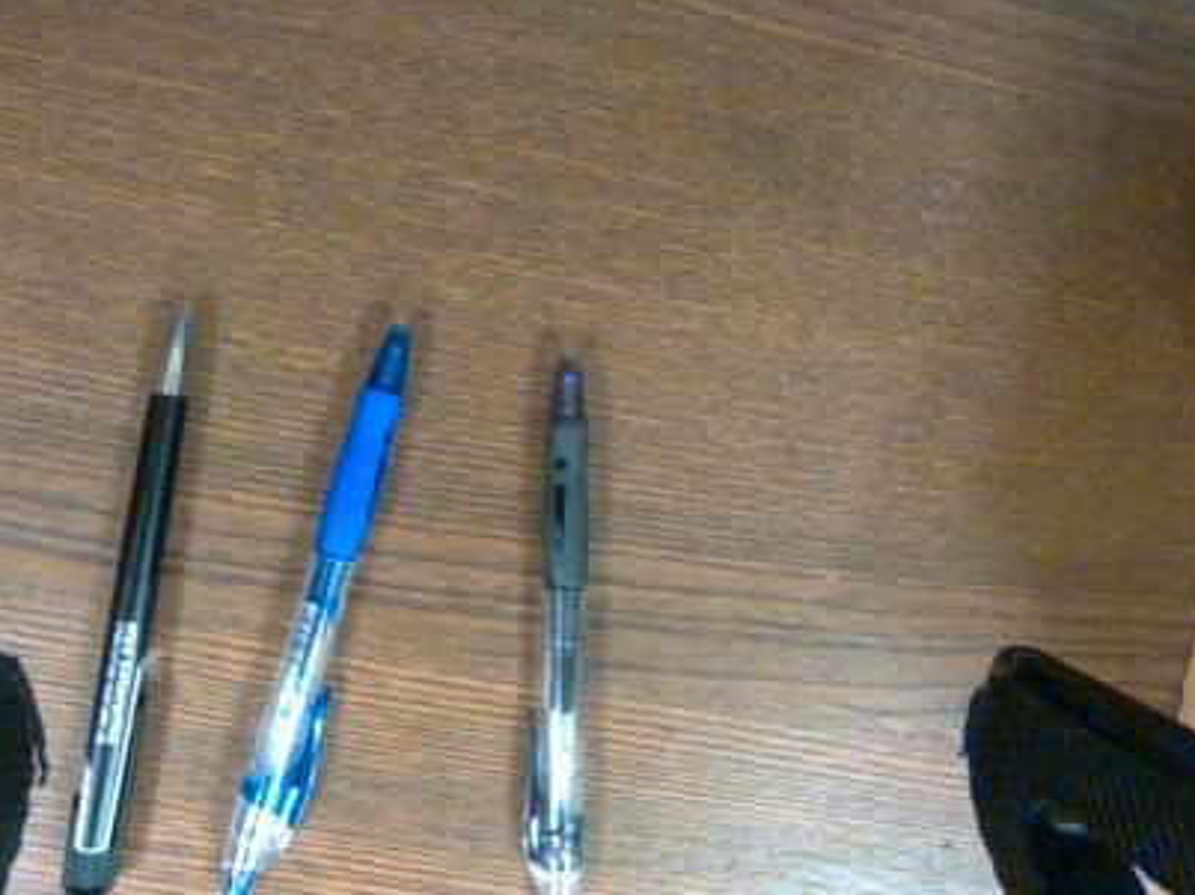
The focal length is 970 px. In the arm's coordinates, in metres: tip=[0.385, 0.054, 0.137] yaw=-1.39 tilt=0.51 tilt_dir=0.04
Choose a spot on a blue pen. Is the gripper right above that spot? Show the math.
Blue pen: at (283, 774)
Spot straight below the gripper: (470, 525)
Gap right in the picture: about -0.043 m
Gap up in the picture: about -0.057 m
Picture right, in the arm's axes = (cos(yaw), sin(yaw)) = (cos(-1.39), sin(-1.39)) = (0.180, -0.984)
Picture up, in the arm's axes = (-sin(yaw), cos(yaw)) = (0.984, 0.180)
Move = gap right * picture right + gap up * picture up = -0.043 * (0.180, -0.984) + (-0.057) * (0.984, 0.180) = (-0.064, 0.032) m
New position = tip + move = (0.385, 0.054) + (-0.064, 0.032) = (0.321, 0.086) m
Length of the move = sqrt((-0.064)^2 + 0.032^2) = 0.072 m
Lined up (within 0.02 m)? 0.072 >= 0.02, so no
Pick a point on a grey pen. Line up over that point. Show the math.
Grey pen: at (554, 795)
Spot straight below the gripper: (470, 525)
Gap right in the picture: about 0.021 m
Gap up in the picture: about -0.064 m
Picture right, in the arm's axes = (cos(yaw), sin(yaw)) = (cos(-1.39), sin(-1.39)) = (0.180, -0.984)
Picture up, in the arm's axes = (-sin(yaw), cos(yaw)) = (0.984, 0.180)
Move = gap right * picture right + gap up * picture up = 0.021 * (0.180, -0.984) + (-0.064) * (0.984, 0.180) = (-0.059, -0.032) m
New position = tip + move = (0.385, 0.054) + (-0.059, -0.032) = (0.326, 0.022) m
Length of the move = sqrt((-0.059)^2 + (-0.032)^2) = 0.067 m
Lined up before moving (within 0.02 m)? 0.067 >= 0.02, so no
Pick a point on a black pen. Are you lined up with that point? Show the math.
Black pen: at (105, 759)
Spot straight below the gripper: (470, 525)
Gap right in the picture: about -0.084 m
Gap up in the picture: about -0.052 m
Picture right, in the arm's axes = (cos(yaw), sin(yaw)) = (cos(-1.39), sin(-1.39)) = (0.180, -0.984)
Picture up, in the arm's axes = (-sin(yaw), cos(yaw)) = (0.984, 0.180)
Move = gap right * picture right + gap up * picture up = -0.084 * (0.180, -0.984) + (-0.052) * (0.984, 0.180) = (-0.066, 0.073) m
New position = tip + move = (0.385, 0.054) + (-0.066, 0.073) = (0.319, 0.127) m
Length of the move = sqrt((-0.066)^2 + 0.073^2) = 0.098 m
Lined up (within 0.02 m)? 0.098 >= 0.02, so no
